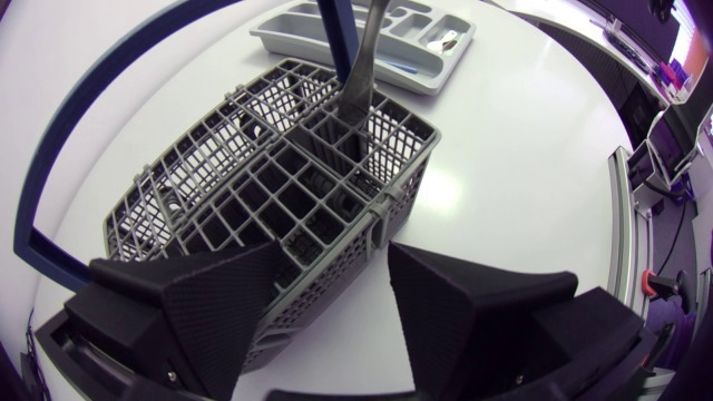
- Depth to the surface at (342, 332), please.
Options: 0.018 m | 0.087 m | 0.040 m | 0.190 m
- 0.190 m
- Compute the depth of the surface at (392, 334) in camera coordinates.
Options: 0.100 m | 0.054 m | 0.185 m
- 0.185 m
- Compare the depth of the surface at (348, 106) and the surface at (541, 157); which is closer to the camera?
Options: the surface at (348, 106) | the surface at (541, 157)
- the surface at (348, 106)
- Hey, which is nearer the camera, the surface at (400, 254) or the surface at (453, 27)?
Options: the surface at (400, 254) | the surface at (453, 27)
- the surface at (400, 254)
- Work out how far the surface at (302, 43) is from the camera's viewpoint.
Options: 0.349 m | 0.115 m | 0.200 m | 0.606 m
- 0.349 m
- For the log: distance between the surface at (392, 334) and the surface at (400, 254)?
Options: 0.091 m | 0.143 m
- 0.143 m
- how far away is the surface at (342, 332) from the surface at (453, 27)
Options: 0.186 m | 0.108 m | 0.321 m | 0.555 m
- 0.555 m
